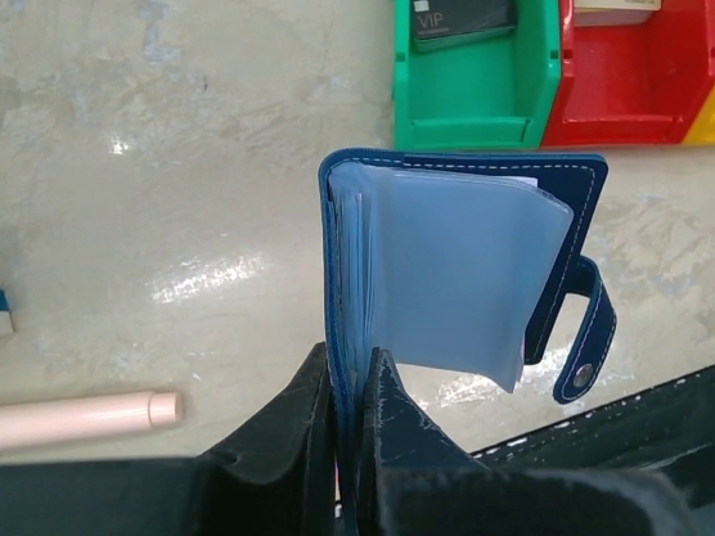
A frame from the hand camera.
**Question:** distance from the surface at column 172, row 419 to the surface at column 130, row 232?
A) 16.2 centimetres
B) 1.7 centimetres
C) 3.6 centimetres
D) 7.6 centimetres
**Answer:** A

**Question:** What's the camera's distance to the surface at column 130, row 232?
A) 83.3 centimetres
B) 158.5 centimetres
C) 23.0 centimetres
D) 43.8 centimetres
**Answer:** D

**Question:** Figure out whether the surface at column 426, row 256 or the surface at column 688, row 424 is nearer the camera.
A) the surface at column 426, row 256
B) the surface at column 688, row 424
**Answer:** A

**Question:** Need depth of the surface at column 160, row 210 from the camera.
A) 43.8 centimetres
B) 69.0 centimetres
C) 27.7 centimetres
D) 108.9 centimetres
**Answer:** A

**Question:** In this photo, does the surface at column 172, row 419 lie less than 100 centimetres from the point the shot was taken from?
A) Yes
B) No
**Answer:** A

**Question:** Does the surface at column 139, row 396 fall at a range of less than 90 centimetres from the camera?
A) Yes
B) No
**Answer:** A

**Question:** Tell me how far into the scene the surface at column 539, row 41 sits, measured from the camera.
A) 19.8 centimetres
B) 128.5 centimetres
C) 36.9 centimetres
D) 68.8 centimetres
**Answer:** C

